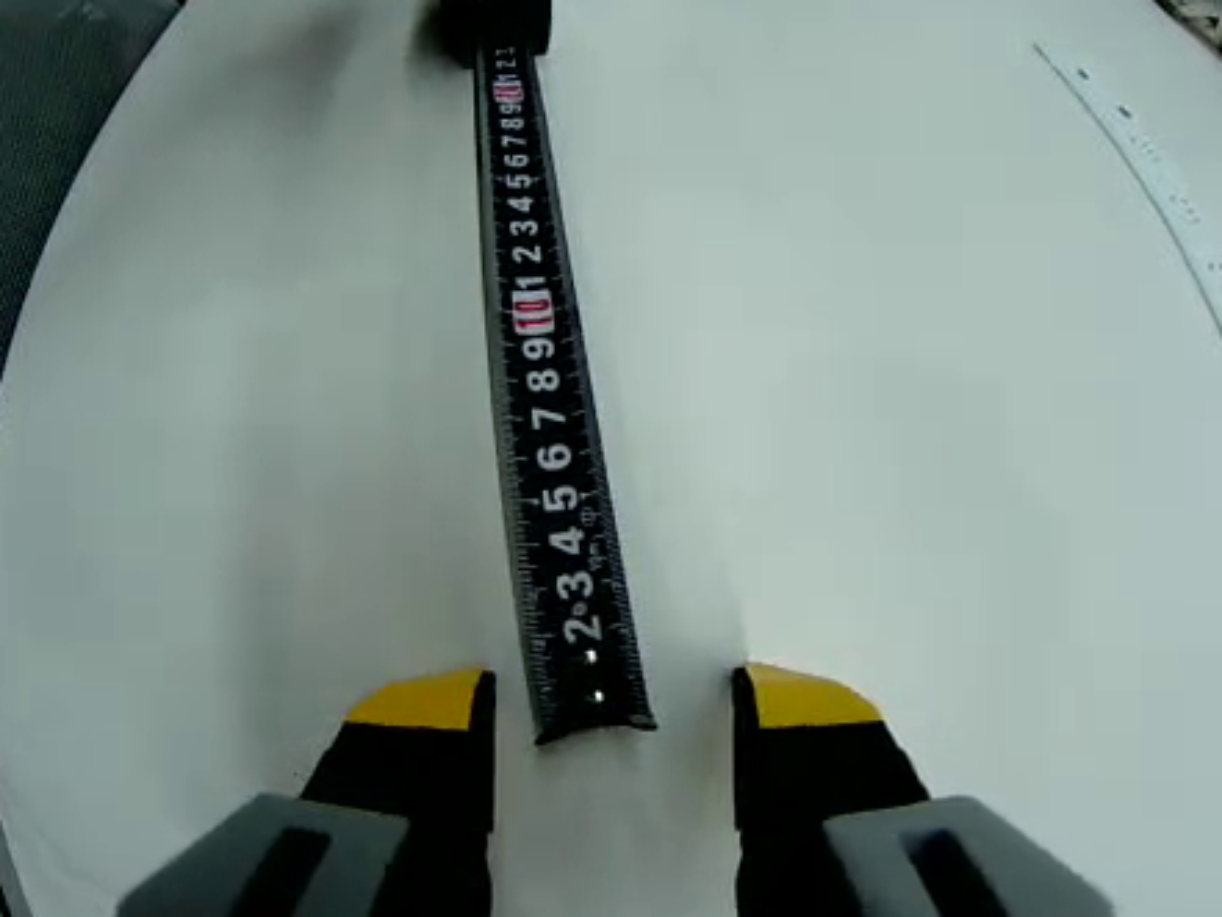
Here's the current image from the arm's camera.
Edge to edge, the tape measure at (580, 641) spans 2.3 cm.
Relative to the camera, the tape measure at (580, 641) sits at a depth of 11.7 cm.
